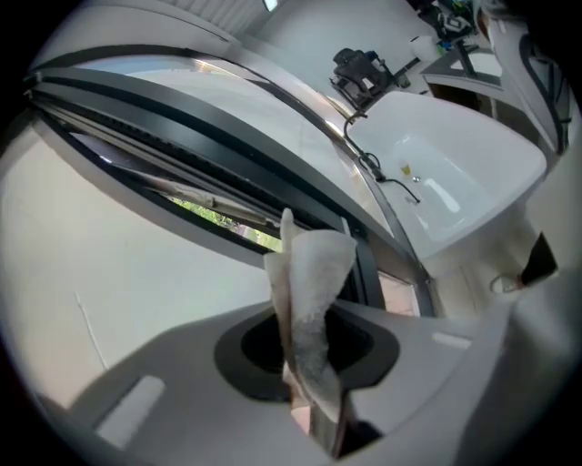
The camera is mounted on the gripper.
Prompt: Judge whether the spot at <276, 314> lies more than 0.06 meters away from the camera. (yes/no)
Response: Yes

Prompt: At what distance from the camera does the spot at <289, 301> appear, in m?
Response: Around 0.088 meters

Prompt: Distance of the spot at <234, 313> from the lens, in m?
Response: Around 0.073 meters

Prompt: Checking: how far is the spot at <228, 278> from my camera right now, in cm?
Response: Around 17.6 centimeters

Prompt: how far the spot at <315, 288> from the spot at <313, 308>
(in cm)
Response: Around 1.3 centimeters

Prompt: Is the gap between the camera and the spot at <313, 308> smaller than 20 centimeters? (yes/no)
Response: Yes

